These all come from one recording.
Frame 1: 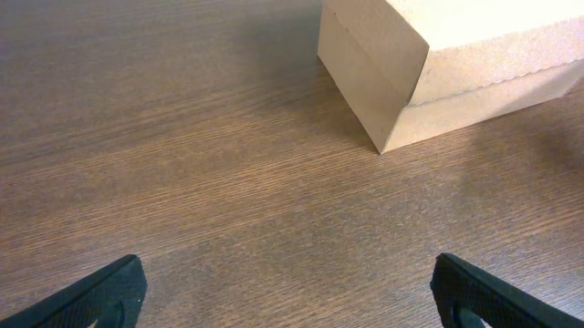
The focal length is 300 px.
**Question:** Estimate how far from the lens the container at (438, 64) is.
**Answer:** 163 mm

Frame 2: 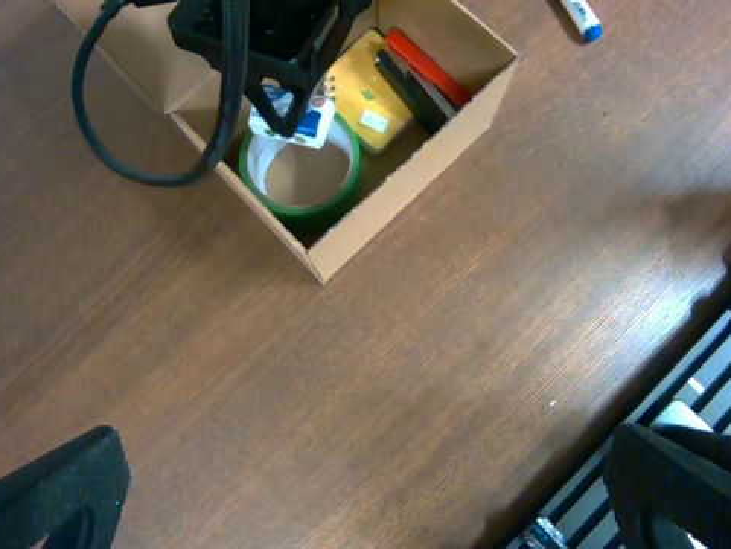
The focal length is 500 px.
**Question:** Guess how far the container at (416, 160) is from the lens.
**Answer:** 320 mm

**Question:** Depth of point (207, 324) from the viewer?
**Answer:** 397 mm

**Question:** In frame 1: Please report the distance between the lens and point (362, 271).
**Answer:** 191 mm

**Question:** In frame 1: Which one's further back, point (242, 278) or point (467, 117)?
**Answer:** point (467, 117)

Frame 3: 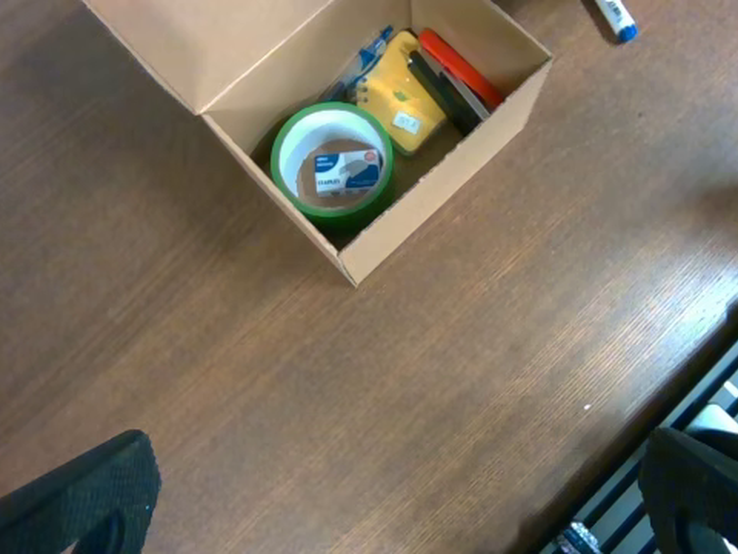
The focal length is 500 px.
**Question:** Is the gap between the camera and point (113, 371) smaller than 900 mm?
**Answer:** yes

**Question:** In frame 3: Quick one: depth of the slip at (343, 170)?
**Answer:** 400 mm

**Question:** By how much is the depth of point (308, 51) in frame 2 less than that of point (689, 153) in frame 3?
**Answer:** 159 mm

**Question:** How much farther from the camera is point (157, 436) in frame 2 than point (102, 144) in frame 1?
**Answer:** 141 mm

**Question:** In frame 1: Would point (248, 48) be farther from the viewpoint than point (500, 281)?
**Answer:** yes

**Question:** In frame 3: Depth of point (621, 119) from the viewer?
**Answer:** 404 mm

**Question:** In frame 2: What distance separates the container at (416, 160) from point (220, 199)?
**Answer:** 182 mm

